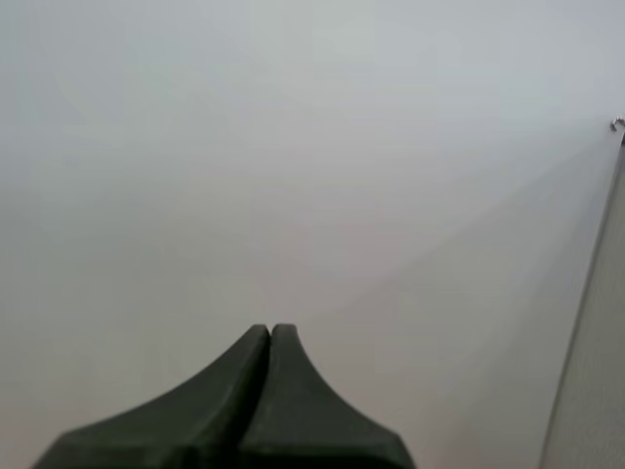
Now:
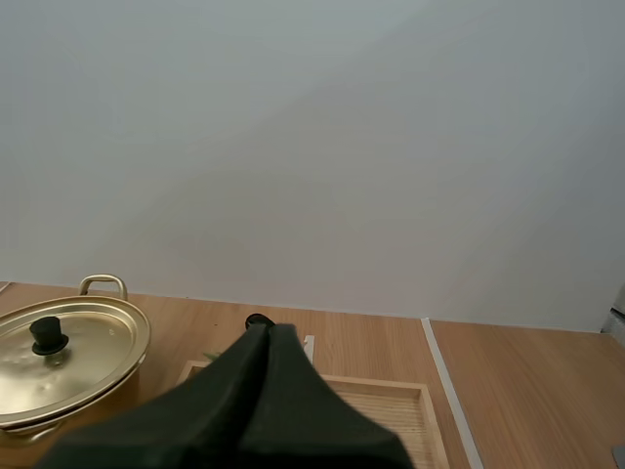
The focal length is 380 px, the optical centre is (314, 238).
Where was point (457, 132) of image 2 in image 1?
[388, 371]
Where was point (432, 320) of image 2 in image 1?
out of view
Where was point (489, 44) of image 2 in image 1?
[405, 314]
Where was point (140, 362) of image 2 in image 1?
out of view
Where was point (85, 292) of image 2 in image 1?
out of view
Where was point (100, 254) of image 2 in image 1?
out of view
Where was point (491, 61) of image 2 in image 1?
[408, 324]
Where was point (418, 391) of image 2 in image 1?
out of view
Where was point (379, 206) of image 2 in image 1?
hidden
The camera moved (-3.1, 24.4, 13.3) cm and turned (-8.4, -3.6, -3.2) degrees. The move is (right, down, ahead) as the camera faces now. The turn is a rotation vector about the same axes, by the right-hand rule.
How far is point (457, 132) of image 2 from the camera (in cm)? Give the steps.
Match in image 1: (388, 371)
Lens distortion: small
Corrected for the turn = (388, 371) rotated by (8.4, 3.6, 3.2) degrees = (404, 317)
Parallax in y = 317 - 132 = 185 px
Pixels from centre = 317 - 238 = 79 px
Depth = (focal length × move down - pixels from centre × move ahead) / parallax = (380 × 24.4 - 79 × 13.3) / 185 = (9272 - 1050.7) / 185 = 8221.3 / 185 = 44.4 cm
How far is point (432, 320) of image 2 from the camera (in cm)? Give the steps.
Match in image 1: out of view, so can't triangulate
Estimated depth ≈ 55.0 cm
